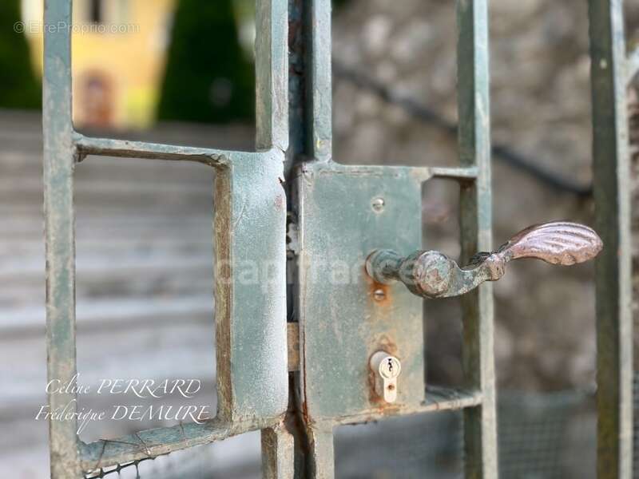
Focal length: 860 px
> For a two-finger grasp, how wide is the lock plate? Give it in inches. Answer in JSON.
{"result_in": 3.0}
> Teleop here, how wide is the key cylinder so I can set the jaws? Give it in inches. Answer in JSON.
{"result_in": 0.7}
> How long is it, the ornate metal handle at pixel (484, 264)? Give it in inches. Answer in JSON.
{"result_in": 5.5}
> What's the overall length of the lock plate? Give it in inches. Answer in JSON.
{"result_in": 6.3}
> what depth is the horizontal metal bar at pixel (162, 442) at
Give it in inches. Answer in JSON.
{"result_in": 19.7}
